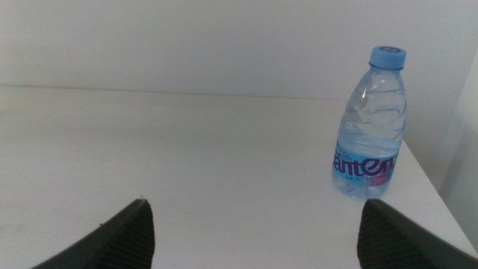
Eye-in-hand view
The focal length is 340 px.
What's the straight-line gap from fingertip to the bottle? Roughly is fine. Answer: 0.27 metres.
